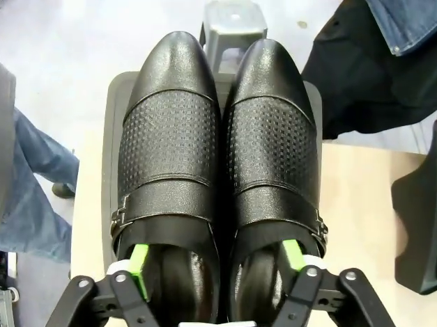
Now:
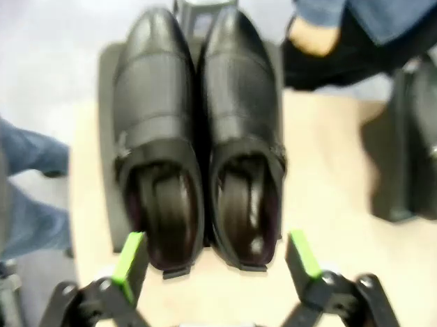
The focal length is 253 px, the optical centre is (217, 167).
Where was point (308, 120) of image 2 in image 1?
[339, 175]
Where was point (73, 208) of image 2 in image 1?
[71, 247]
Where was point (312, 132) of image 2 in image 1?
[343, 189]
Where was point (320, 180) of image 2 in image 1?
[346, 243]
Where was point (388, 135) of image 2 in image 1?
[424, 195]
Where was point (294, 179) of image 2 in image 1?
hidden
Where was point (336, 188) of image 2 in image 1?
[363, 252]
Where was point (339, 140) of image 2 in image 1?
[370, 198]
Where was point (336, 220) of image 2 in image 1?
hidden
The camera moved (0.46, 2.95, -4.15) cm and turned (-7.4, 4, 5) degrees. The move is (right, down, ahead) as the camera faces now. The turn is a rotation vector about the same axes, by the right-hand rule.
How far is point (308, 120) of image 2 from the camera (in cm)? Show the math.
In image 1: (339, 175)
Lens distortion: too large to triangulate
Depth: about 40.1 cm
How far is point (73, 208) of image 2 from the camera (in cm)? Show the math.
In image 1: (71, 247)
Lens distortion: too large to triangulate
Depth: about 34.3 cm
